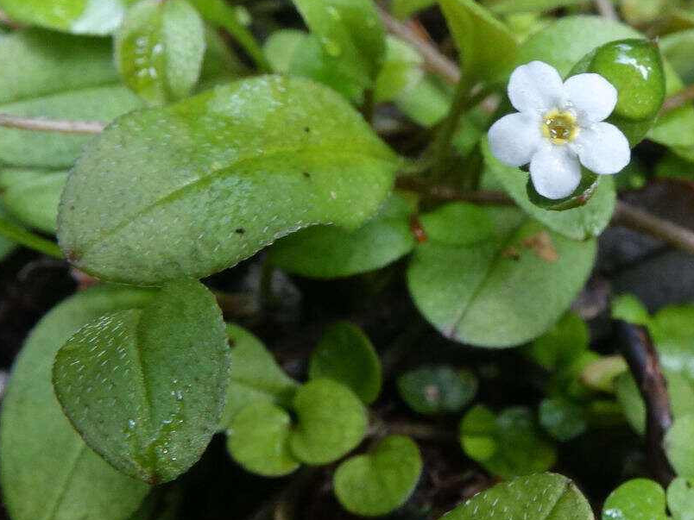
The surface at <150, 247> is how far from the small bright green leaflet at <219, 178> (centimetres)?
=> They're about 0.5 centimeters apart.
Relative to the camera, is the surface at <402, 330> nearer than the surface at <146, 434>? Answer yes or no.
=> No.
Depth to the surface at <560, 424>, please. Give it in centimetres.
=> It's about 6.6 centimeters away.
I need the actual distance from the surface at <146, 434> to the surface at <402, 330>, not the on-screen one. Give it in centimetres.
=> About 2.5 centimeters, straight-line.
What's the depth to the small bright green leaflet at <219, 178> (centimetres)?
=> Looks like 5.2 centimeters.
Give me the depth of the surface at <150, 247>. Give it in centimetres.
=> Estimated at 4.9 centimeters.
